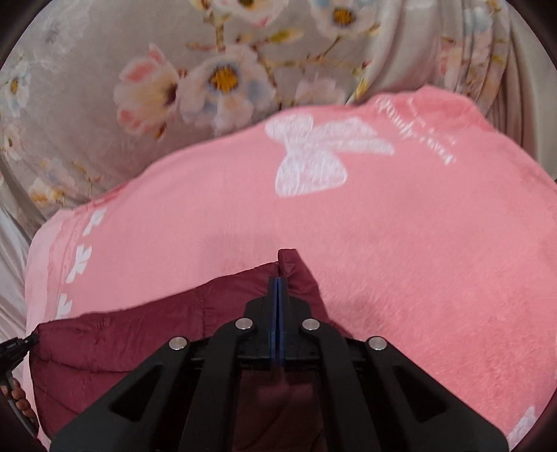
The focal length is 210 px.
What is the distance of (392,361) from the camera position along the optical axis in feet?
0.174

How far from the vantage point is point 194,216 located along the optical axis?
315mm

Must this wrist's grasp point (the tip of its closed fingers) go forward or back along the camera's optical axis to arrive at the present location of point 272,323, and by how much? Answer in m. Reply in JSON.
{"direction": "back", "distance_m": 0.049}

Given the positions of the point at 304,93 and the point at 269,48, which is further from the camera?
the point at 304,93

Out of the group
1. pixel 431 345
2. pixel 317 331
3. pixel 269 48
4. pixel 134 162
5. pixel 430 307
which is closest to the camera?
pixel 317 331

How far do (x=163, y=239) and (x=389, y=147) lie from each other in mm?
399

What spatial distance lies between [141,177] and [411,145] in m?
0.618

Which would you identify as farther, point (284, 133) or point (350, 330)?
point (284, 133)

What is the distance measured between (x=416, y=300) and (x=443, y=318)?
3.2 cm

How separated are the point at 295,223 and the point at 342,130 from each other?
10.11 inches

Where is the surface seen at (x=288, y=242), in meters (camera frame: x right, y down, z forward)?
(0.012, 0.018, 0.237)

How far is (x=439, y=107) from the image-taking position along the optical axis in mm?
348

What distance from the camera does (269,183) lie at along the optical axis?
1.039 ft

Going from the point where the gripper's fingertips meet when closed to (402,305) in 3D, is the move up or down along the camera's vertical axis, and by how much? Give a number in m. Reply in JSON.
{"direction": "down", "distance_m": 0.032}

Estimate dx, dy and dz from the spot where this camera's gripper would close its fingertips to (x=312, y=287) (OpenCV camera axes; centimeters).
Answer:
(2.9, 1.8, 5.6)

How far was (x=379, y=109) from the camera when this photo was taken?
0.402 metres

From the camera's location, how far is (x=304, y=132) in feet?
1.325

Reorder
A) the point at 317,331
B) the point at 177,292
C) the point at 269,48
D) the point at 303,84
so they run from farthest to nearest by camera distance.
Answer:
the point at 303,84 > the point at 269,48 > the point at 177,292 > the point at 317,331

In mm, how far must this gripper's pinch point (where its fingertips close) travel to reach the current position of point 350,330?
80

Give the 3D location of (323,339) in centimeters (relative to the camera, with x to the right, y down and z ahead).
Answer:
(1.6, 4.1, 6.8)

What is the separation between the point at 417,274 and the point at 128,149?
61.2 centimetres

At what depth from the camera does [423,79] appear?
1.181 ft

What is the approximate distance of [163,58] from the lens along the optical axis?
0.279 meters

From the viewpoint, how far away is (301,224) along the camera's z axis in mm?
249

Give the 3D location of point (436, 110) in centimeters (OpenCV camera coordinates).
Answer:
(37.6, -27.5, 35.1)

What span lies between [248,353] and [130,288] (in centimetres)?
30.1

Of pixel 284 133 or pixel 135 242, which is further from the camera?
pixel 284 133
